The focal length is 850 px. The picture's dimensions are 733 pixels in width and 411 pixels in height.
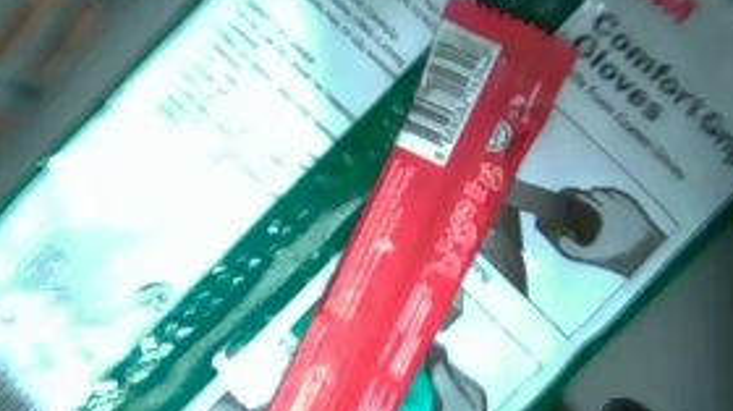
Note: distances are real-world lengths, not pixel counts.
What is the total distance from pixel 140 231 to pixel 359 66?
7.1 cm

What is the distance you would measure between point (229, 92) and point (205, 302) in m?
0.054

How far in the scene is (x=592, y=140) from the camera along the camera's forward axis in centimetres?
21.6

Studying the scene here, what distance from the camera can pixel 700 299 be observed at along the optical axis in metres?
0.226

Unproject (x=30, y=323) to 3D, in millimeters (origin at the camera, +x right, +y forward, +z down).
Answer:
(-90, 219, 31)

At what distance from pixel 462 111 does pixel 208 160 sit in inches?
2.57

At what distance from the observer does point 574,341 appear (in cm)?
22.2

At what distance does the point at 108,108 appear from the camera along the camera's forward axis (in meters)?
0.218

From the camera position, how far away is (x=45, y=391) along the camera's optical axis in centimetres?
21.9

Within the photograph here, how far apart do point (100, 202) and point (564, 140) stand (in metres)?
0.119

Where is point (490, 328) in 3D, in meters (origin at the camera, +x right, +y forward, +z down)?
(0.030, 0.218, 0.030)

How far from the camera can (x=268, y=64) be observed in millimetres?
216

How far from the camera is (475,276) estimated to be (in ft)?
0.711

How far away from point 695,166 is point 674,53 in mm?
28

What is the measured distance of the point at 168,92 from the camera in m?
0.217

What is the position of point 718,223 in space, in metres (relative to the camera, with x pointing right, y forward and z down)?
(0.085, 0.222, 0.004)

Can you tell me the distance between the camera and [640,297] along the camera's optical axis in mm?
223
